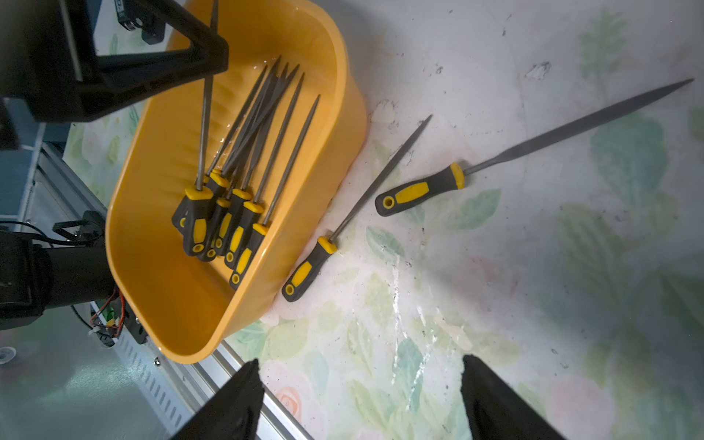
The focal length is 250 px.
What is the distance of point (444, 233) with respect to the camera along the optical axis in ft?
0.570

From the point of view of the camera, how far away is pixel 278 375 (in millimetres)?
226

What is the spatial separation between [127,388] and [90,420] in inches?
4.22

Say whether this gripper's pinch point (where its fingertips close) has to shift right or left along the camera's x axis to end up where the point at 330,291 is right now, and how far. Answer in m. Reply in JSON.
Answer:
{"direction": "left", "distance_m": 0.019}

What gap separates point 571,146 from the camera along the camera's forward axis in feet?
0.484

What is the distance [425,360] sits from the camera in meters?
0.176

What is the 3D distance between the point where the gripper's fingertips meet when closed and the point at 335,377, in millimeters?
127

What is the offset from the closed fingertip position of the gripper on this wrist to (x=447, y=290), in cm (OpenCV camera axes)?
(6.5, -0.8, 7.7)

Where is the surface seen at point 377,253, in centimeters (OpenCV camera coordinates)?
(1.9, 2.0, 19.2)

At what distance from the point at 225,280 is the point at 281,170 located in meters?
0.120

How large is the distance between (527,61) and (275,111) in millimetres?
197

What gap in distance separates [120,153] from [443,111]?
15.89 inches

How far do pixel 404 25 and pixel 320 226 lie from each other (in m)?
0.159

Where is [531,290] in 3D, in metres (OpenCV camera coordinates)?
(0.111, 0.037, 0.154)

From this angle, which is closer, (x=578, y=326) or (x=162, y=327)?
(x=578, y=326)

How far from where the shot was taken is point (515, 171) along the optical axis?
15.8cm

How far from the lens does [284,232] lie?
0.158m

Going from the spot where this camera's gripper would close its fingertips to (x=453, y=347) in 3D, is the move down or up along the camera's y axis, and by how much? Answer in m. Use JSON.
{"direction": "down", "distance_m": 0.027}

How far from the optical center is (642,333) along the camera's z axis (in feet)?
0.439

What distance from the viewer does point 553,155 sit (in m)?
0.151

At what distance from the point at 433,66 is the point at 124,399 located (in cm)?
48.7

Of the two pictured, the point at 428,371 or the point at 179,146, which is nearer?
the point at 428,371

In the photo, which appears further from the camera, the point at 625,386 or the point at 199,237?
the point at 199,237

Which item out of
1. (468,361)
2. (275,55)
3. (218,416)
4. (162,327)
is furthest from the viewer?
(275,55)

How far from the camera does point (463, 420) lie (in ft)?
0.545

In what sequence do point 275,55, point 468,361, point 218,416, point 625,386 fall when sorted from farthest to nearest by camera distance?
point 275,55 → point 625,386 → point 468,361 → point 218,416

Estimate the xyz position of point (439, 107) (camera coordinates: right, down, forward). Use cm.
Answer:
(6.2, -7.8, 17.6)
